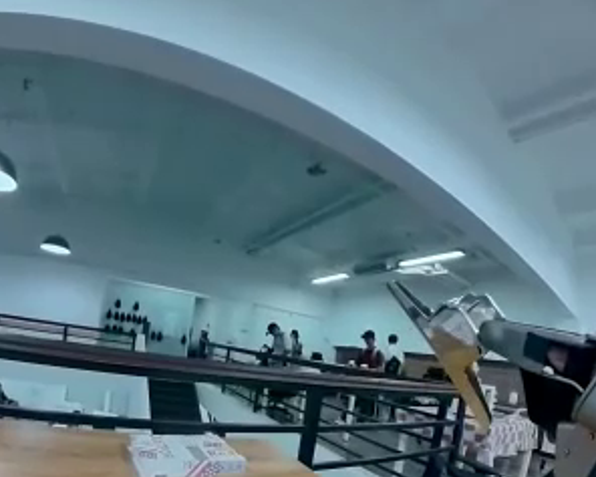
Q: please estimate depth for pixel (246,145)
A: 4.67 metres
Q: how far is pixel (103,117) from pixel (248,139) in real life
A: 2.09 metres
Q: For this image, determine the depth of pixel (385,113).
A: 2.17 metres
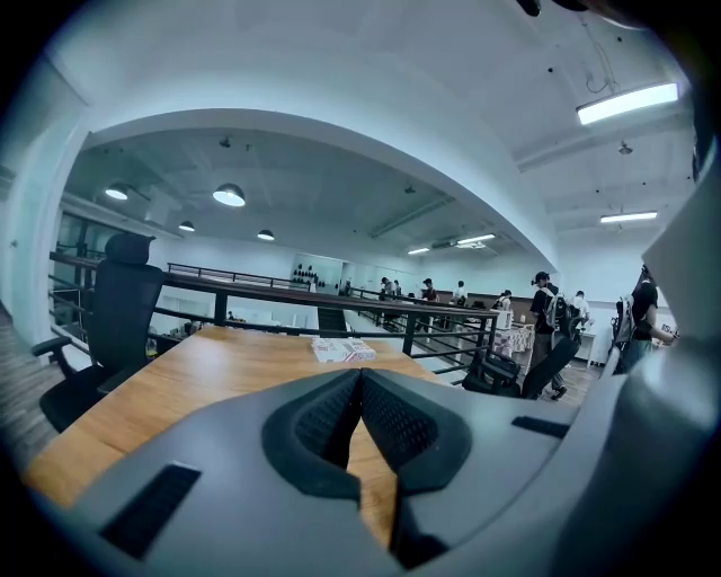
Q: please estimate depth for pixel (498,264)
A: 5.19 metres
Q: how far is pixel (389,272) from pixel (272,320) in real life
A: 5.18 metres
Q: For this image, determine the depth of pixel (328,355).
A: 0.67 metres
